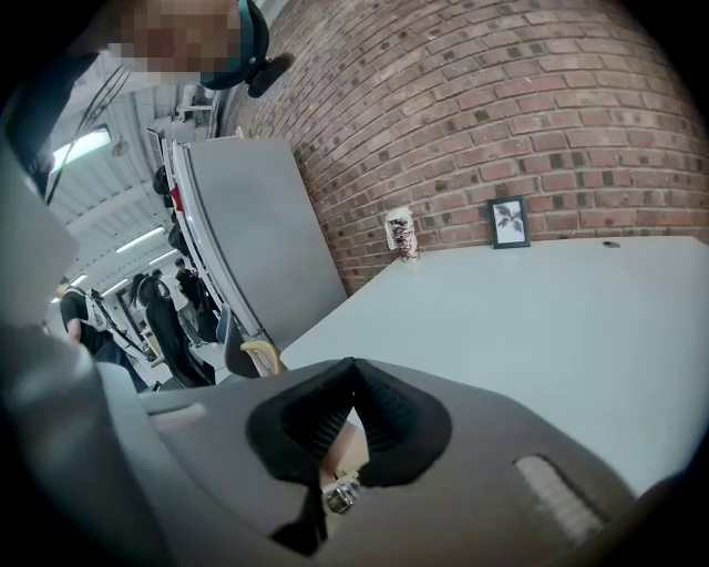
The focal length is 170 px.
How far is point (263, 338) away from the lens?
61.9 centimetres

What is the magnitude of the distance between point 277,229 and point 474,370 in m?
0.77

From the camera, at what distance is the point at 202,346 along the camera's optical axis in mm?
2564

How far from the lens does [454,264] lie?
0.44m

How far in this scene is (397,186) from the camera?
0.57m

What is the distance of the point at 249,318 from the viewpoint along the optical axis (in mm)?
585

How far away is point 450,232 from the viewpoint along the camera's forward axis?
1.757 feet

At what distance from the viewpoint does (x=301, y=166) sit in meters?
0.81

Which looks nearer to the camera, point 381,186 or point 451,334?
point 451,334

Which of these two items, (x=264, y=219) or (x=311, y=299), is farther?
(x=311, y=299)

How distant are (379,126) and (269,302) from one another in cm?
80.8

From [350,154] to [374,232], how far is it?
1.160 feet

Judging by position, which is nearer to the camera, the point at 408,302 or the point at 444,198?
the point at 408,302

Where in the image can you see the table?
(554,332)

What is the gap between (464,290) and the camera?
312mm

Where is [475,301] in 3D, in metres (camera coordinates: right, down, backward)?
(0.224, 0.040, -0.268)

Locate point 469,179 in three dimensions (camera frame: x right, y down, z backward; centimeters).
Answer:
(35.8, -31.1, -41.6)

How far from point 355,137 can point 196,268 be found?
111.6 cm
